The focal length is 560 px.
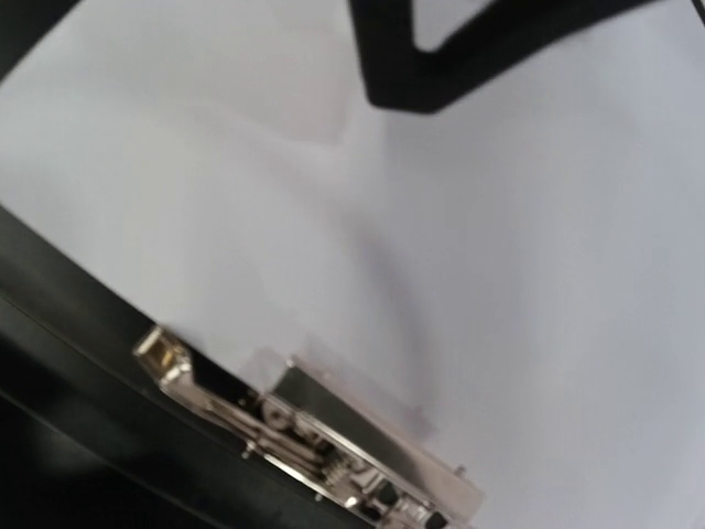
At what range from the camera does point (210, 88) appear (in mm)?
132

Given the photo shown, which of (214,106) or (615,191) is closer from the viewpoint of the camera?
(214,106)

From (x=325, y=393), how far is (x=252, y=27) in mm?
93

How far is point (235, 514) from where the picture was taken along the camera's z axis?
14.5 centimetres

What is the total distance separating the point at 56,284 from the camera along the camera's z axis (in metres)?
0.12

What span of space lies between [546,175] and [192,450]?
0.14 metres

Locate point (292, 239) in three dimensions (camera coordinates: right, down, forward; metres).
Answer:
(-0.014, -0.007, 0.145)

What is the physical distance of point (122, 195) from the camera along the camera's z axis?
0.416 ft

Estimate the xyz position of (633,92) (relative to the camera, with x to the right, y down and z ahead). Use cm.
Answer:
(10.4, -6.3, 18.6)

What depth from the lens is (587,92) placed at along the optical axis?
17.8 centimetres

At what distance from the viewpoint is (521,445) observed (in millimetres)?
184

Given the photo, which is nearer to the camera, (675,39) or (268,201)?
(268,201)

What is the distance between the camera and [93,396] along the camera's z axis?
128mm

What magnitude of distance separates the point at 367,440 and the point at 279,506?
0.115ft

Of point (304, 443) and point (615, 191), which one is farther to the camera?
point (615, 191)

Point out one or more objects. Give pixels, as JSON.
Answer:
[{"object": "clip", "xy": [320, 430]}]

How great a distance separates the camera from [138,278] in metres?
0.13

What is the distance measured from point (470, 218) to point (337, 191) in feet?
0.14
